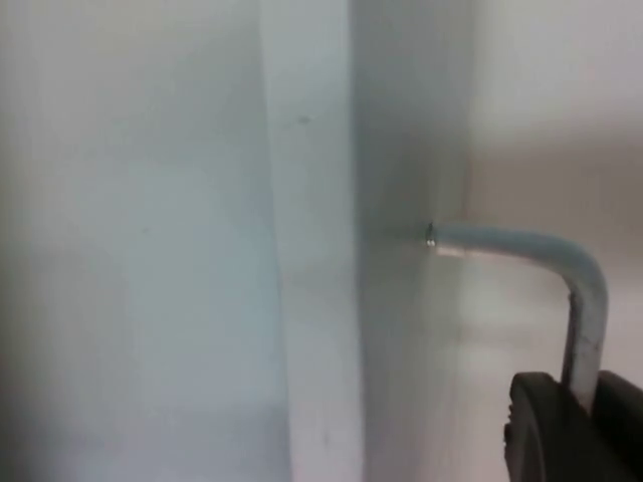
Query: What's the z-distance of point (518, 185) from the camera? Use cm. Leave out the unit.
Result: 14.0
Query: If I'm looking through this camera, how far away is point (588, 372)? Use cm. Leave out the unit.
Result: 11.1
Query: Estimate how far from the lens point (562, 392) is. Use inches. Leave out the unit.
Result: 4.3
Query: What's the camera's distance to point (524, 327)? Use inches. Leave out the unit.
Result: 5.9
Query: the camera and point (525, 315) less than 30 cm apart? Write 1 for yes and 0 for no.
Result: 1
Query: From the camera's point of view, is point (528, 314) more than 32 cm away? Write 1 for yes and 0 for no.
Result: 0
